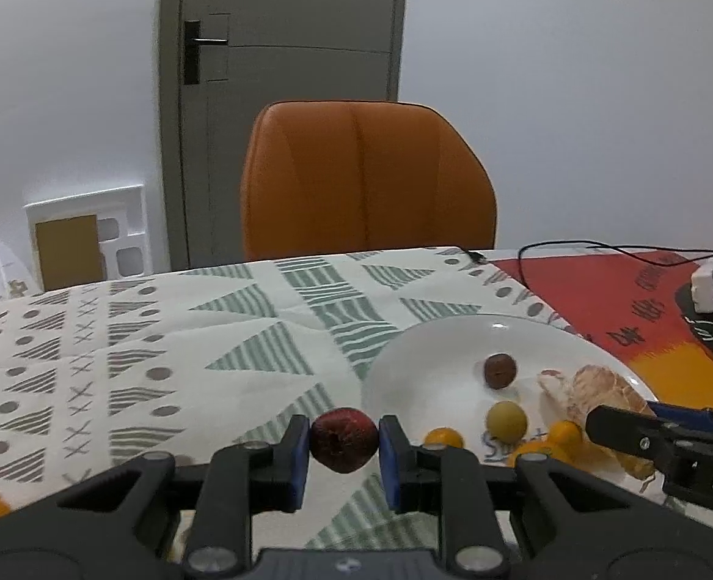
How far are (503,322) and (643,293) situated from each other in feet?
1.048

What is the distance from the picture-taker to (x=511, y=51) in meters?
1.073

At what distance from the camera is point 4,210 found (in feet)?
4.169

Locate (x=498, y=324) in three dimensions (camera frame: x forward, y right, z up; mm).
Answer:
(339, 110, -26)

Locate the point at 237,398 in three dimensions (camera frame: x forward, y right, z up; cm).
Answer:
(29.2, -8.0, -7.2)

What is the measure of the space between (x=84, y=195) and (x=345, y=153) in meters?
1.120

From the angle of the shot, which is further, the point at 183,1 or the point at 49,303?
the point at 183,1

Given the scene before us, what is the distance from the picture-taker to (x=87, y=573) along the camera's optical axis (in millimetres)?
47

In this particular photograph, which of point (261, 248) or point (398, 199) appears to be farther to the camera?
point (398, 199)

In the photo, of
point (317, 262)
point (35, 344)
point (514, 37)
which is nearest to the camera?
point (35, 344)

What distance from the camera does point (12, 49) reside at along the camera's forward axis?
3.444ft

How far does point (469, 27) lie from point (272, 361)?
1.302 meters

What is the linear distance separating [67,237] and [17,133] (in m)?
0.440

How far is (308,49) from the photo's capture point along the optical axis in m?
1.479

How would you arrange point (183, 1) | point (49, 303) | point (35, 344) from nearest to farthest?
point (35, 344)
point (49, 303)
point (183, 1)

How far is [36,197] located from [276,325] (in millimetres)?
1476

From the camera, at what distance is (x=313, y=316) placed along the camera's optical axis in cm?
39.0

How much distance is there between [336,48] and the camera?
4.956ft

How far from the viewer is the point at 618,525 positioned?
0.194 ft

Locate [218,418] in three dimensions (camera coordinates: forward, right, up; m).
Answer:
(0.272, -0.088, -0.081)

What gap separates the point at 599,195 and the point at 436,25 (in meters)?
0.866

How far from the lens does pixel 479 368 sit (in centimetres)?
32.7

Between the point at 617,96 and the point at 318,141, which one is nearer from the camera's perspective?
the point at 318,141
